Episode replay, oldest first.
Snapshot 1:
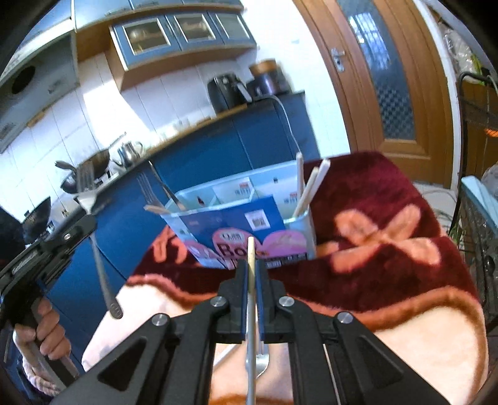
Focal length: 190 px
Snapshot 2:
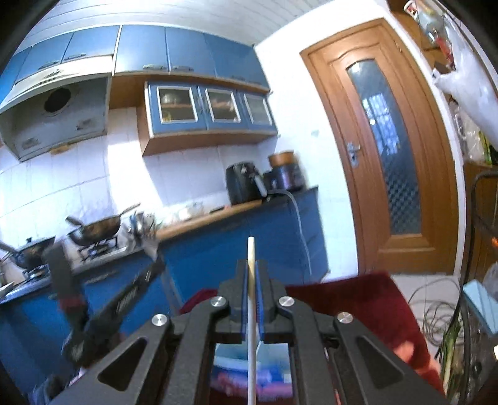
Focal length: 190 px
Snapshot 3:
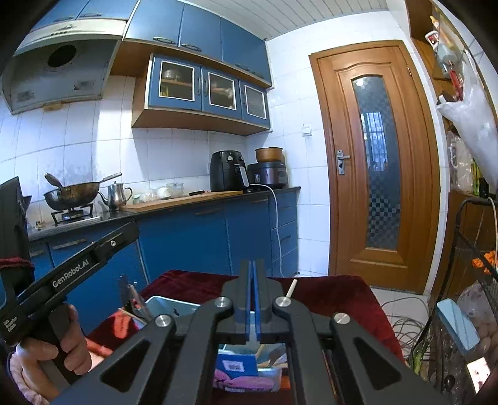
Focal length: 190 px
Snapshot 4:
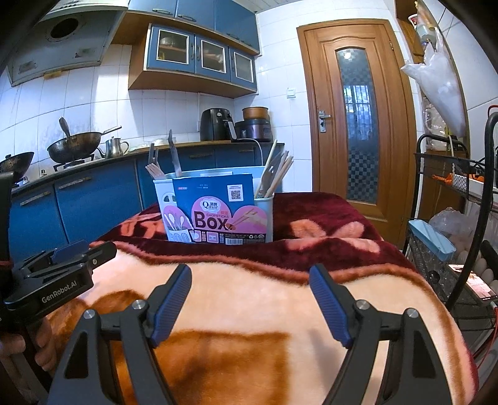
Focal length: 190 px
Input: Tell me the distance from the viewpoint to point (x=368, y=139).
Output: 114.0 cm
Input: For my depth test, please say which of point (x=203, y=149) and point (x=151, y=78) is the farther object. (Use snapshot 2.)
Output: Point (x=203, y=149)
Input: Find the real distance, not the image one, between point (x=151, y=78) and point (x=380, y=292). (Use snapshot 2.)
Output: 144.0 cm
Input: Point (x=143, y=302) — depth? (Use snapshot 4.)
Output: 7.1 cm
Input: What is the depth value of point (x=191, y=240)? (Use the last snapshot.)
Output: 30.3 cm
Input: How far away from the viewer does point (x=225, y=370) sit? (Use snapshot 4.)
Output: 10.1 cm
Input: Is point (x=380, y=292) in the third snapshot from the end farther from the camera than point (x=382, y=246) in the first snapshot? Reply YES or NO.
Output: YES
